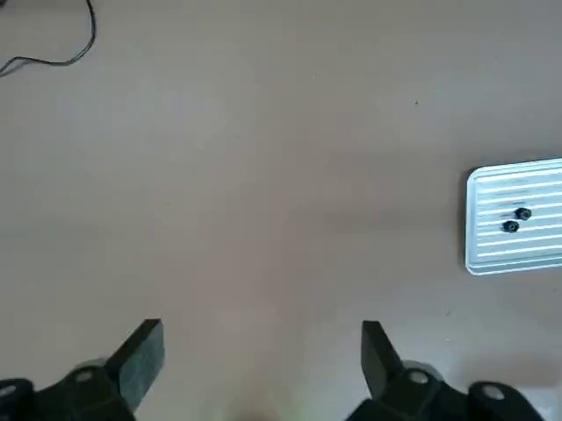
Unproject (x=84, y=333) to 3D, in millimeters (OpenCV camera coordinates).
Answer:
(-377, 226, 645)

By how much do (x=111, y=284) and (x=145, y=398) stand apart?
253mm

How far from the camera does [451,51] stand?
543 millimetres

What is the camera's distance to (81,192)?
1.911ft

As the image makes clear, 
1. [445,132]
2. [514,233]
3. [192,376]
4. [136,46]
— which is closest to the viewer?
[136,46]

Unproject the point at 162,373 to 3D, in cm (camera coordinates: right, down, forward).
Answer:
(-23.8, 31.2, 66.8)

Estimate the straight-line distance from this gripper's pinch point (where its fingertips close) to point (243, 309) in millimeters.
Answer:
504

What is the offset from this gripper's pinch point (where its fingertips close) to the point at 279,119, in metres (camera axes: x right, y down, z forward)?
(0.004, -0.209, 0.406)

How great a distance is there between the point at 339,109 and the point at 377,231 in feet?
0.731

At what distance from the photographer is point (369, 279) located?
63.1 centimetres

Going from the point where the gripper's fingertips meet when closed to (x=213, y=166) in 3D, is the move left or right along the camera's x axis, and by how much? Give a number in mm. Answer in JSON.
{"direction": "left", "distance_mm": 108}

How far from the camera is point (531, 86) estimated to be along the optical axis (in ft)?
1.832

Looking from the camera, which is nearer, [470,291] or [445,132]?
[445,132]

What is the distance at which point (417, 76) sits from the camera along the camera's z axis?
1.808 ft

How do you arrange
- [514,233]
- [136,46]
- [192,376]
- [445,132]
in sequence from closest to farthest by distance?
[136,46] < [445,132] < [514,233] < [192,376]

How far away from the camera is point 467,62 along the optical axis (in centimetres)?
54.8

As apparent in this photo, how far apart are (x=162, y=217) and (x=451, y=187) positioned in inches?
20.11

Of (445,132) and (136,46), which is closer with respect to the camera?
(136,46)

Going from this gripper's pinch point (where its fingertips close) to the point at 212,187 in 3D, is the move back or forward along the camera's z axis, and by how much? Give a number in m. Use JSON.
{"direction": "forward", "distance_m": 0.429}

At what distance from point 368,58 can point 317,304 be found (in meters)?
0.438

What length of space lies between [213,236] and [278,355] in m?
0.270

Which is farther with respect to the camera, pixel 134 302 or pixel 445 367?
pixel 445 367

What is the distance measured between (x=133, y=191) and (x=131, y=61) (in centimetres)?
20.9

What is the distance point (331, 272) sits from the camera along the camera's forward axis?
0.627 metres

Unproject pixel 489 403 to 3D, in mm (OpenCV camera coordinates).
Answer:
(52, 48, 85)

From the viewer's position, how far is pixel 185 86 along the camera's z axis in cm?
54.7

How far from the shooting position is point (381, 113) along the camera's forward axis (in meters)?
0.563
